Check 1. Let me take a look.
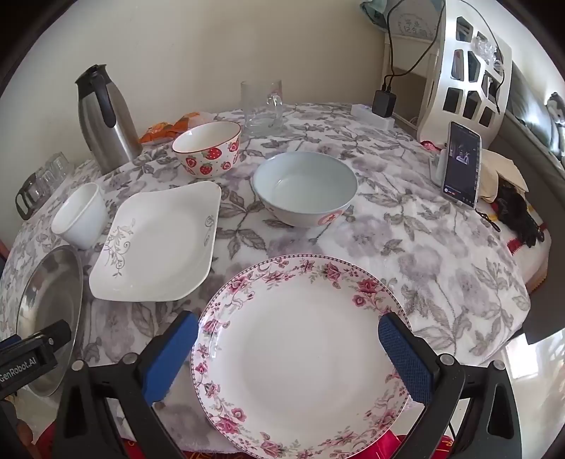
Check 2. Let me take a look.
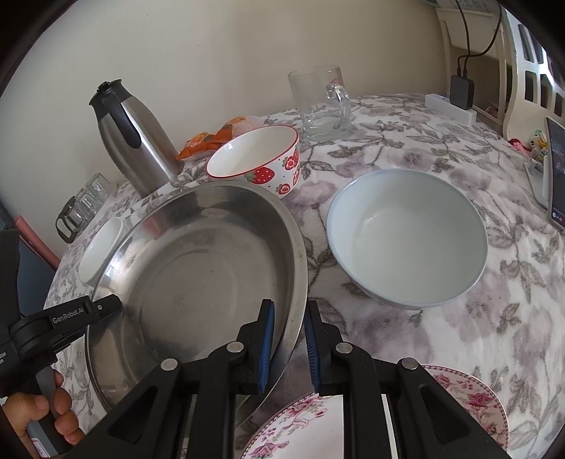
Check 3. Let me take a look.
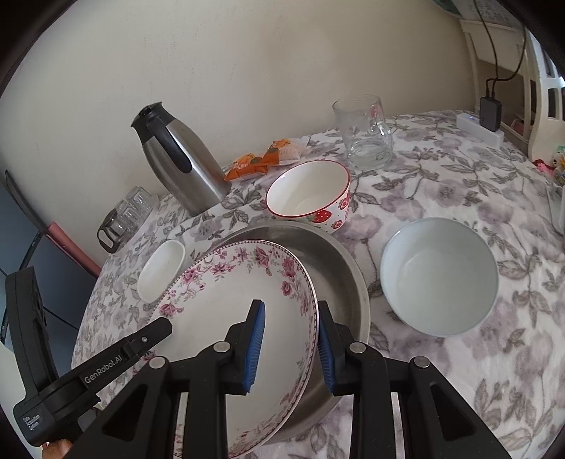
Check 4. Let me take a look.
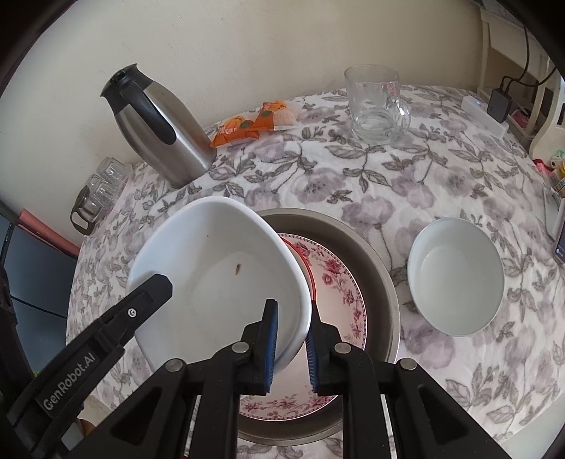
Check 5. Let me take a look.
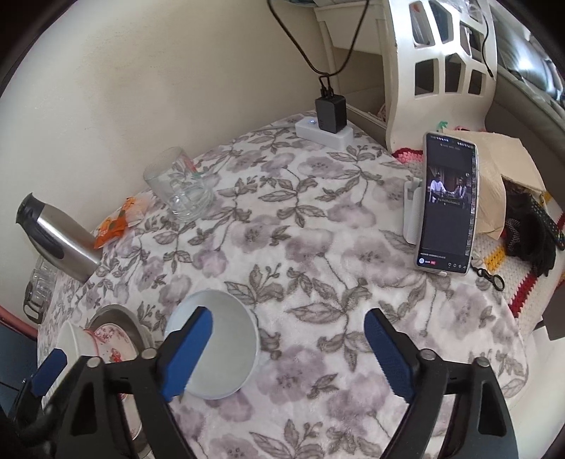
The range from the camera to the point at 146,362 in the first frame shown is 5.9 cm.
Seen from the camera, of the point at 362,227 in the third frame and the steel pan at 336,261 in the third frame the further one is the point at 362,227 in the third frame.
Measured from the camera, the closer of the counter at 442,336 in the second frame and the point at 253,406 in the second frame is the point at 253,406 in the second frame.
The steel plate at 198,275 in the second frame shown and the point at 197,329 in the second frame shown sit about 5.0 cm from each other.
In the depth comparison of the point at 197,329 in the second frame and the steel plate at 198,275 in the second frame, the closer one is the point at 197,329 in the second frame.
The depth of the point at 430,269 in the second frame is 13.3 cm.
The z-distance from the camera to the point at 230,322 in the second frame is 15.1 cm.
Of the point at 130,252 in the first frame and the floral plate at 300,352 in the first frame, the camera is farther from the point at 130,252 in the first frame.
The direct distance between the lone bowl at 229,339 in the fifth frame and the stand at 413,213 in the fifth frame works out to 24.9 cm.
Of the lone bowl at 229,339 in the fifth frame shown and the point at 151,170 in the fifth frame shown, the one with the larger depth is the point at 151,170 in the fifth frame shown.
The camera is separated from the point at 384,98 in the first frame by 38.1 cm.
